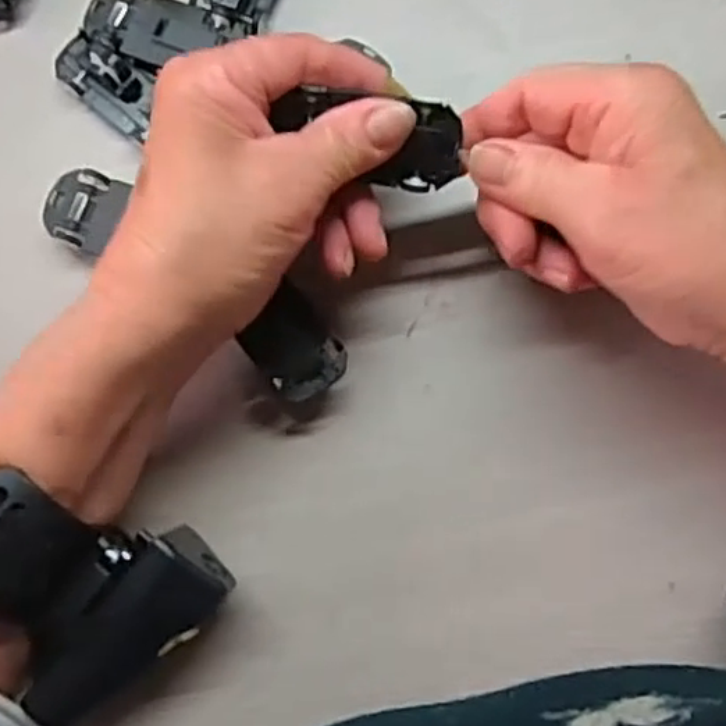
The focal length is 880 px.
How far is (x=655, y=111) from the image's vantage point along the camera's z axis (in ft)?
0.844

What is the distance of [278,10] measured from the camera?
0.358 meters

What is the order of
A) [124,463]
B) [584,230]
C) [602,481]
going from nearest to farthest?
[584,230] < [124,463] < [602,481]

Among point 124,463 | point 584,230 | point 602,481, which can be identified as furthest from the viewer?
point 602,481

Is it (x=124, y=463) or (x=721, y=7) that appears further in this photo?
(x=721, y=7)

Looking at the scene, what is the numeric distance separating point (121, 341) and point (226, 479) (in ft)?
0.275

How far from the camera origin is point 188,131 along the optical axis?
0.878ft

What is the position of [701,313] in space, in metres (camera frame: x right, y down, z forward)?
(0.103, -0.015, 0.262)

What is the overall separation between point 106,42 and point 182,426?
15.6cm

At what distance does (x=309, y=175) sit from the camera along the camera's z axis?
27.0cm

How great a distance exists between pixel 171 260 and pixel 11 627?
12.3cm

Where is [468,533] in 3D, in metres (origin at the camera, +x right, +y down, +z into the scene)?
(0.039, 0.063, 0.329)

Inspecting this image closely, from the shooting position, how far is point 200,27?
1.144ft

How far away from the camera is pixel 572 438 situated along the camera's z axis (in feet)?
1.076

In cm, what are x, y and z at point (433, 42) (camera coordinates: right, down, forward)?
(2.9, -13.4, 36.1)

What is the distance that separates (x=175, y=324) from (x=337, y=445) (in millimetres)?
90

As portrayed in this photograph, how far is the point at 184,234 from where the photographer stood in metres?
0.264

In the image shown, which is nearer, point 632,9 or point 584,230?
point 584,230

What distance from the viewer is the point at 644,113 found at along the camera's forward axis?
25.9 cm

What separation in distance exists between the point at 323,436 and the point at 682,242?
149 mm

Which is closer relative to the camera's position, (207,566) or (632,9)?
(207,566)

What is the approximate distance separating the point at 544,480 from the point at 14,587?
0.599 ft

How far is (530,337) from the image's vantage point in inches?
13.13
